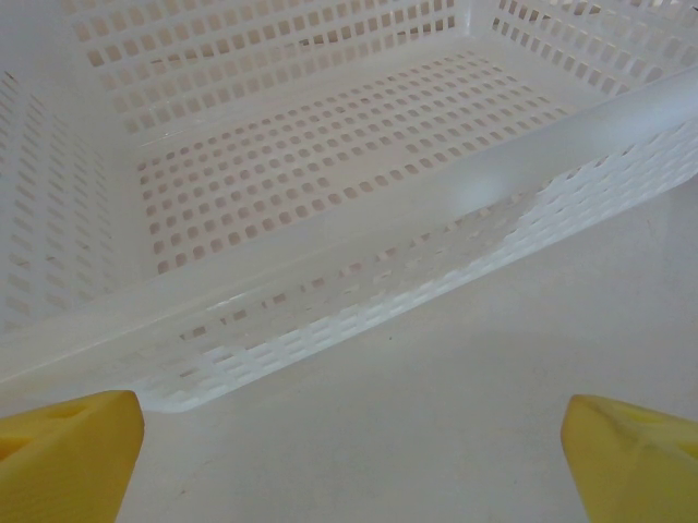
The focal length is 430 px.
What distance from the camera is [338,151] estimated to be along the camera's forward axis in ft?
0.84

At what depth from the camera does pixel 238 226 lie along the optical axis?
0.740 ft

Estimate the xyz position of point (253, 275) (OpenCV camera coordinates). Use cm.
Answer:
(-1.7, 0.2, 7.7)

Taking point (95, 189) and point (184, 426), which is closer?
point (184, 426)

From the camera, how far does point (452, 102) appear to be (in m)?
0.27

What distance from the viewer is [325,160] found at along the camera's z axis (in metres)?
0.25

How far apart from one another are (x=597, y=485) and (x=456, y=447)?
0.07 meters

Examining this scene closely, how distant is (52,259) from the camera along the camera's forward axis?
0.16 meters

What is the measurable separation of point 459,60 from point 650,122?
0.782 ft

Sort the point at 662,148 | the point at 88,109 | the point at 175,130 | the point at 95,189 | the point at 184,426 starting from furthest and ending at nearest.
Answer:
the point at 175,130 → the point at 88,109 → the point at 95,189 → the point at 184,426 → the point at 662,148

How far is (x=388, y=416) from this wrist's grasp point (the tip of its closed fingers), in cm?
7.3

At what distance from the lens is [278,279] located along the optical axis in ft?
0.26

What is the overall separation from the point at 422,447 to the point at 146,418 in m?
0.11

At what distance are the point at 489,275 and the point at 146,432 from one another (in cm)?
15.9

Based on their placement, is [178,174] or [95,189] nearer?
[95,189]

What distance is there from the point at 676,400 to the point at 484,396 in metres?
0.07

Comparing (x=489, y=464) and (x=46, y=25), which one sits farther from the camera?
(x=46, y=25)

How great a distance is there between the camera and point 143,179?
262 mm

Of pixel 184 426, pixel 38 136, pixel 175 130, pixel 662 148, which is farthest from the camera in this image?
pixel 175 130

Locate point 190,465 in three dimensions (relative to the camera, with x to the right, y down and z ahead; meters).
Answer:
(-0.058, 0.076, 0.158)

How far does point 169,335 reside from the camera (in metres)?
0.08

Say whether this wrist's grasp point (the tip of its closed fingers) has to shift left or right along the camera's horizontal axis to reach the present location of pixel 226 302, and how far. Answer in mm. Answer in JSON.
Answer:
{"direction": "left", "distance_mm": 23}

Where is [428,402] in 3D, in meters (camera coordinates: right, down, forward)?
(0.031, 0.054, 0.163)

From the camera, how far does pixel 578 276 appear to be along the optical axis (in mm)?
191

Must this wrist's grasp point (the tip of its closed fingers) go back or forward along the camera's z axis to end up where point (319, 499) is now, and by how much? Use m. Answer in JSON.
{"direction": "forward", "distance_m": 0.053}

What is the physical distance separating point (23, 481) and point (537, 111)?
0.28m

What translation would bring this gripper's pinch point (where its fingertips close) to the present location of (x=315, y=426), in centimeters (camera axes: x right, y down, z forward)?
(-1.3, 2.9, 6.8)
